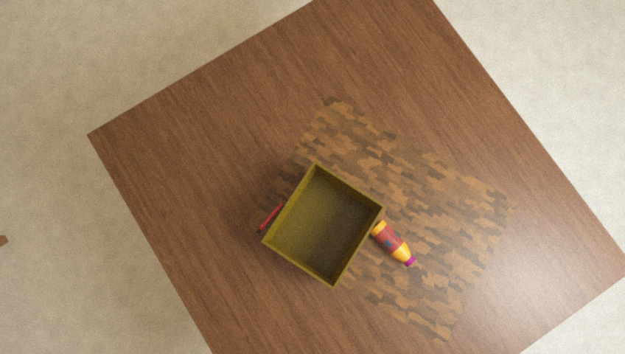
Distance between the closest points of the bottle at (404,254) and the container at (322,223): 1 centimetre
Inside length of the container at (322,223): 21 centimetres
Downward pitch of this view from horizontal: 81°
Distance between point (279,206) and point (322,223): 12 centimetres
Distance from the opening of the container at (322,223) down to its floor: 12 centimetres
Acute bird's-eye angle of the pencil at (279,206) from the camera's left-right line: 49°
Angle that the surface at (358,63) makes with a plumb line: 90°
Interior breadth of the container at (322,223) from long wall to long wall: 18 centimetres
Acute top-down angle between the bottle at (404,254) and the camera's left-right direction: 47°
